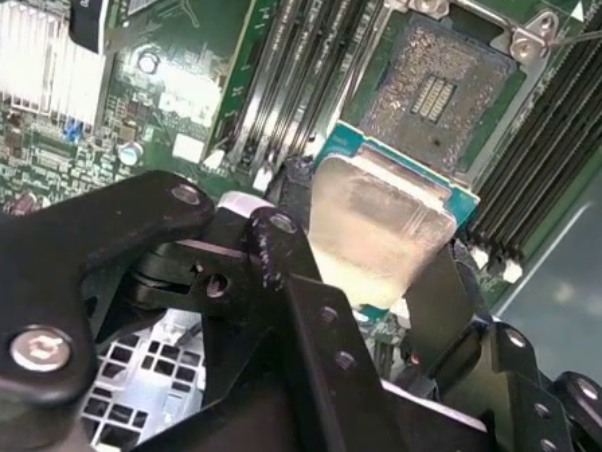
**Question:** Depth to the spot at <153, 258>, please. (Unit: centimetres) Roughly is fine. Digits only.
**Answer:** 10

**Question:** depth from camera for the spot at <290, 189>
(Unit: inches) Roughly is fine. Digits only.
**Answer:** 5

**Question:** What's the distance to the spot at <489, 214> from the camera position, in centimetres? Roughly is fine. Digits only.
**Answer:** 26

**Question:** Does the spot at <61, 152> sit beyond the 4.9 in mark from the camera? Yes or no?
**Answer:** Yes

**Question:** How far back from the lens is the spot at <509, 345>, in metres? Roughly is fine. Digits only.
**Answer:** 0.11

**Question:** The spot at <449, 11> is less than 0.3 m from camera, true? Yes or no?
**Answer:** Yes

